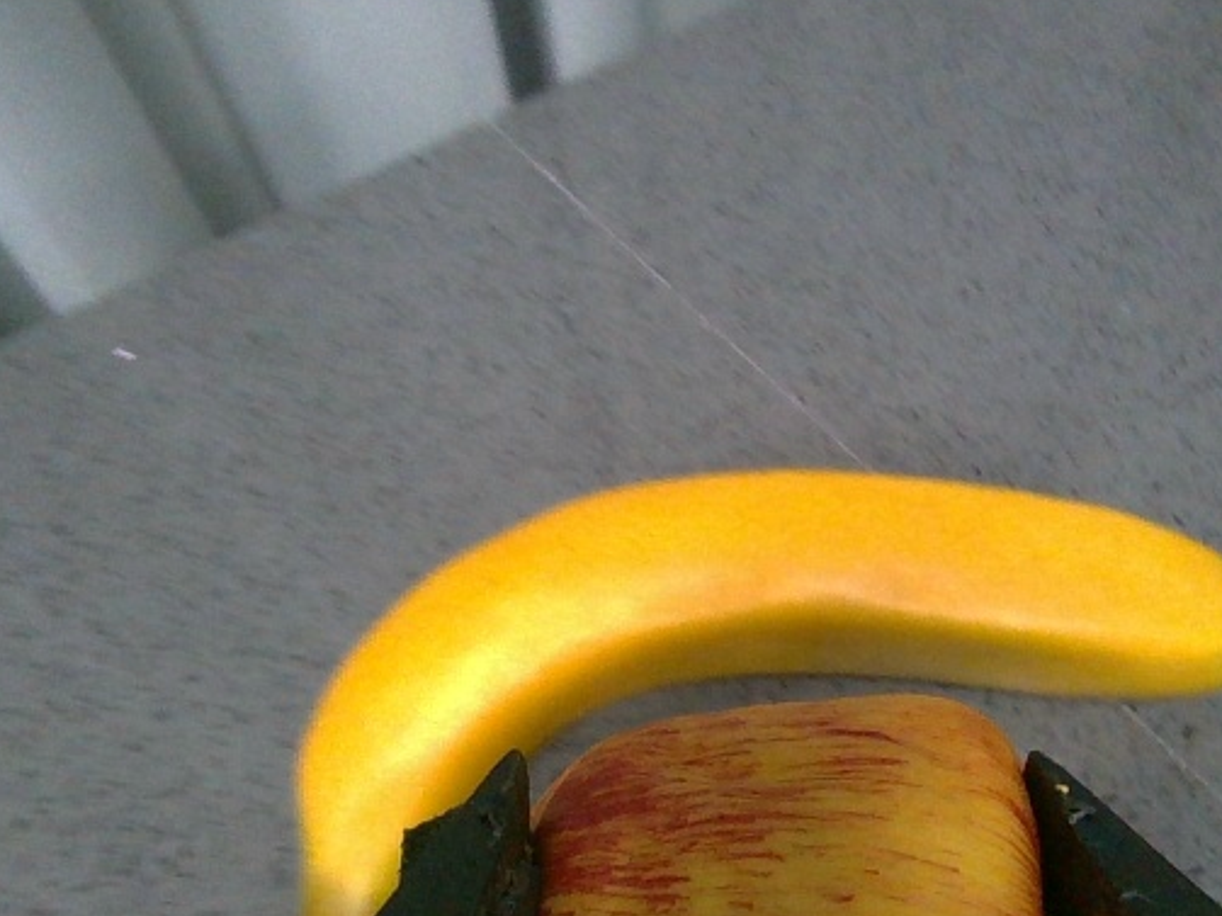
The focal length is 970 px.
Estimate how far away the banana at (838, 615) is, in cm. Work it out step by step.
True span ≈ 16.0 cm
Endpoints: (299, 799), (1134, 515)
Span in the image = √((1134 − 299)² + (799 − 515)²) = 882 px
Depth = focal length × true span ÷ span in the image = 970 × 16.0 ÷ 882 = 17.6 cm
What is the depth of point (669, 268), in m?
0.271
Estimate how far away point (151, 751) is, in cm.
19.9
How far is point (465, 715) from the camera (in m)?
0.168
